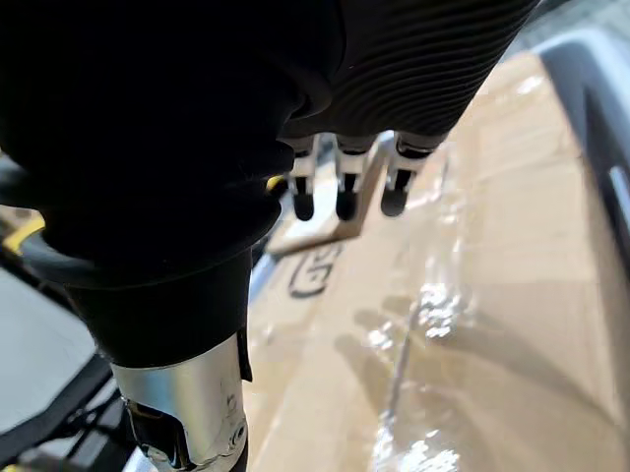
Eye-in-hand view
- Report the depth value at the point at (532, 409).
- 13.3 centimetres.
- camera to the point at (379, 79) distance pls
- 7.5 centimetres.
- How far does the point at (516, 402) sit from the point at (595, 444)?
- 3.0 centimetres.
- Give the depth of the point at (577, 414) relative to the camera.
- 12.3 centimetres.
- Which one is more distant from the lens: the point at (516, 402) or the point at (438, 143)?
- The point at (516, 402).
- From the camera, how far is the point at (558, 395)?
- 13.1 centimetres.
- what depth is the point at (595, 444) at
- 11.4 centimetres.
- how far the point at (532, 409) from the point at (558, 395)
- 1.3 centimetres.
